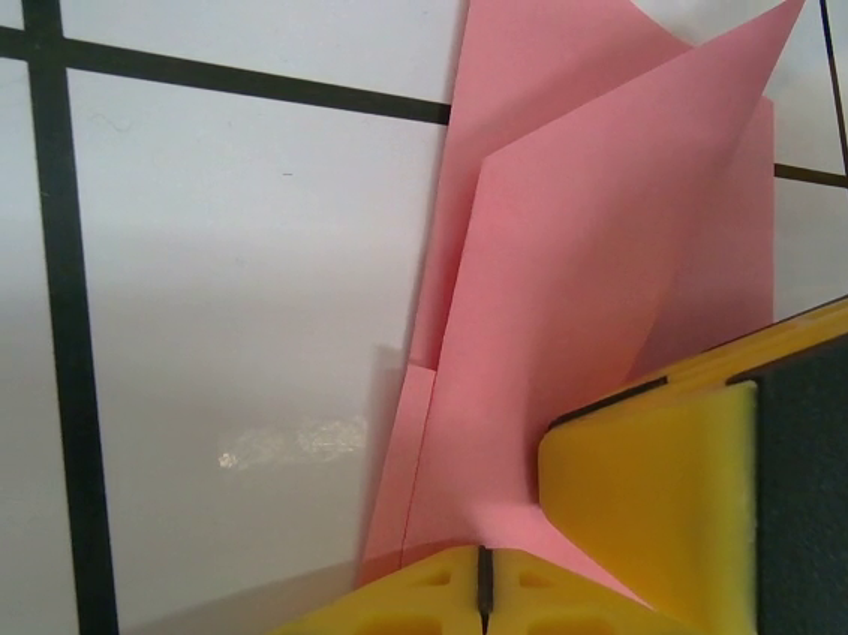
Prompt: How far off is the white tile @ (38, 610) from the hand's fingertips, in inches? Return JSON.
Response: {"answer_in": 2.3}

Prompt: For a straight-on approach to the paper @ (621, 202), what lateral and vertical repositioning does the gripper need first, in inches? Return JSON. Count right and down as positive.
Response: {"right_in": 1.1, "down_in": -1.9}

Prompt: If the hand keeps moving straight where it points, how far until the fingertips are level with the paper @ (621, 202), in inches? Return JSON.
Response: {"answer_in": 2.2}

